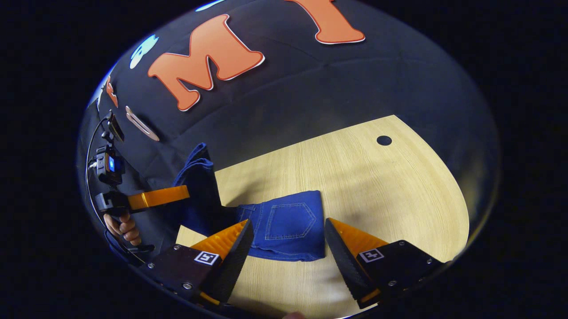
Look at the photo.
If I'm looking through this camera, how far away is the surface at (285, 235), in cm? 30.1 cm
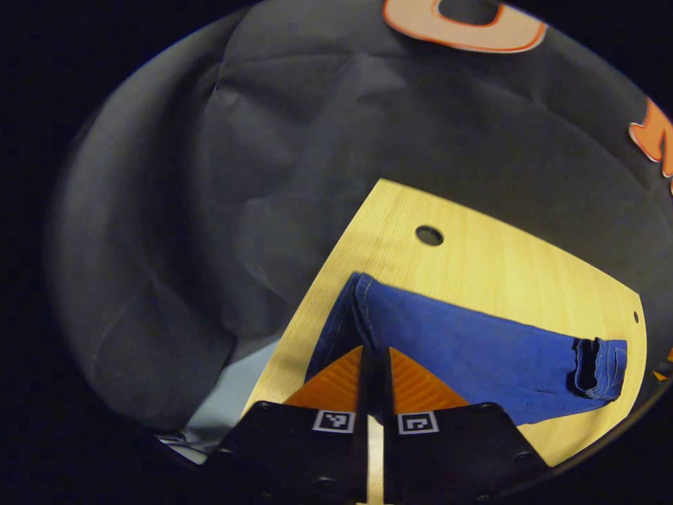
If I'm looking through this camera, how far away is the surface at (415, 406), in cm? 6.5 cm
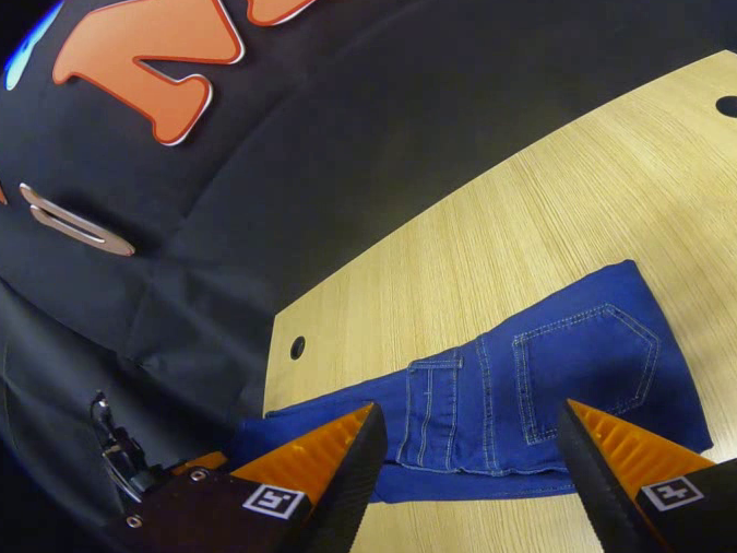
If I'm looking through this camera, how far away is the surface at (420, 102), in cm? 37.1 cm
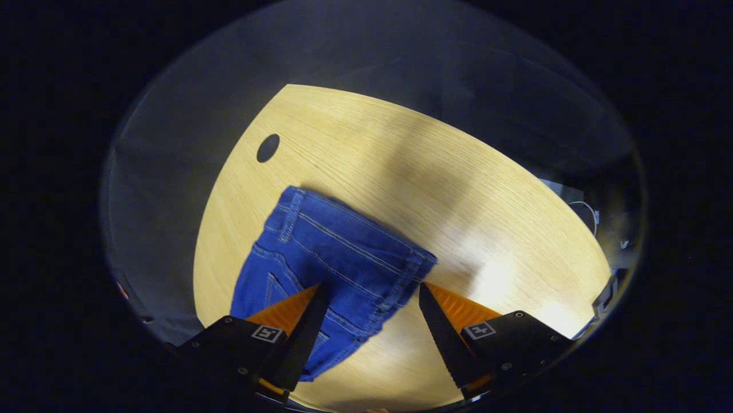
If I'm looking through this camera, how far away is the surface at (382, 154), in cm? 17.7 cm
